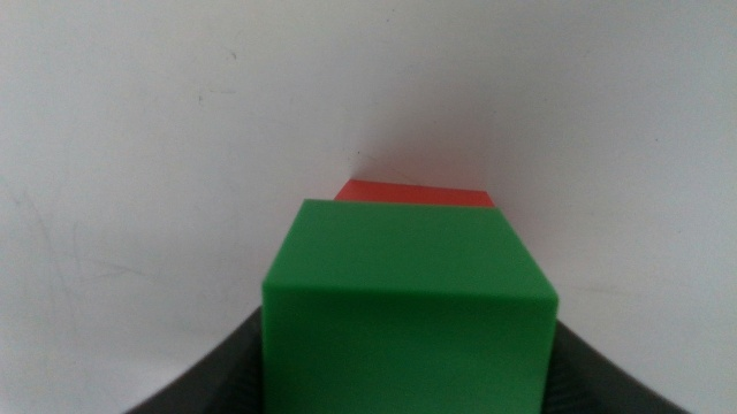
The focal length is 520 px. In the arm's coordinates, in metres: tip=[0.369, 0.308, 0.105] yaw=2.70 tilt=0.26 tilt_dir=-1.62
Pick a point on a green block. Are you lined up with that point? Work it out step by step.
Green block: pixel (409, 311)
Spot straight below the gripper: (392, 350)
Gap right in the image ≈ 0.004 m
Gap up in the image ≈ 0.017 m
Image right, in the arm's axes = (cos(yaw), sin(yaw)) = (cos(2.70), sin(2.70)) = (-0.904, 0.427)
Image up, in the arm's axes = (-sin(yaw), cos(yaw)) = (-0.427, -0.904)
Move = gap right * image right + gap up * image up = 0.004 * (-0.904, 0.427) + 0.017 * (-0.427, -0.904) = (-0.011, -0.014) m
Goal = tip + move = (0.369, 0.308) + (-0.011, -0.014) = (0.358, 0.294) m
Length of the move = sqrt((-0.011)^2 + (-0.014)^2) = 0.018 m
Lined up (within 0.02 m)? 0.018 < 0.02, so yes
